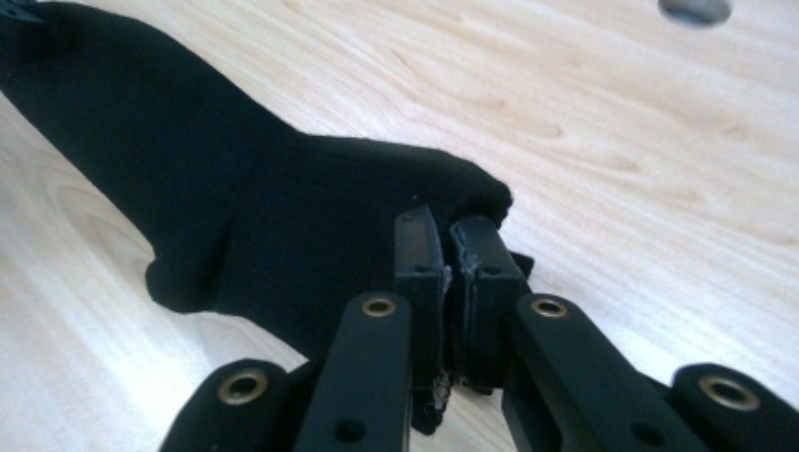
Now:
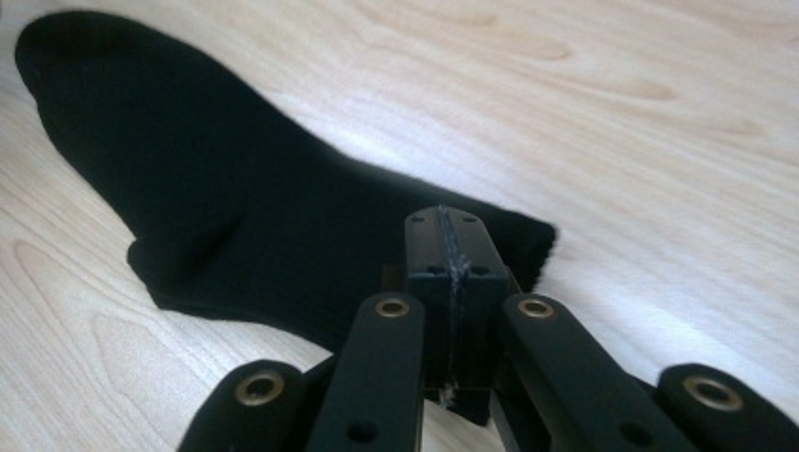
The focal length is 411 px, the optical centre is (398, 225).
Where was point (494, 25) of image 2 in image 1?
[504, 108]
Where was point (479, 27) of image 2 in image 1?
[493, 109]
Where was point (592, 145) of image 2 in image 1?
[577, 204]
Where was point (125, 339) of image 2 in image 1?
[223, 337]
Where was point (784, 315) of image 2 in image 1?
[712, 334]
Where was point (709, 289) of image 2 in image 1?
[660, 313]
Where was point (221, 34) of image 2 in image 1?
[292, 104]
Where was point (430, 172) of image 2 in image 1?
hidden
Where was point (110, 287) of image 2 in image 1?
hidden
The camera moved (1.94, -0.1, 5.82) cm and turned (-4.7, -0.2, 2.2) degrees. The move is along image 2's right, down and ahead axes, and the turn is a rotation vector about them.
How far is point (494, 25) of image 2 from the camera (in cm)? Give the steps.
Same point in image 1: (504, 108)
Lens distortion: small
Corrected for the turn = (504, 108) rotated by (4.7, 0.2, -2.2) degrees = (503, 66)
Parallax in y = 66 - 25 = 41 px
Pixels from centre = 66 - 225 = -159 px
Depth = (focal length · move down - pixels from centre · move ahead) / parallax = (411 · (-0.1) - (-159) · 5.82) / 41 = (-41.1 - (-925.38)) / 41 = 884.28 / 41 = 21.6 cm
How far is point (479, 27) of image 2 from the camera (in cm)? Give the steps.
Same point in image 1: (493, 109)
Lens distortion: small
Corrected for the turn = (493, 109) rotated by (4.7, 0.2, -2.2) degrees = (492, 68)
Parallax in y = 68 - 27 = 41 px
Pixels from centre = 68 - 225 = -157 px
Depth = (focal length · move down - pixels from centre · move ahead) / parallax = (411 · (-0.1) - (-157) · 5.82) / 41 = (-41.1 - (-913.74)) / 41 = 872.64 / 41 = 21.3 cm
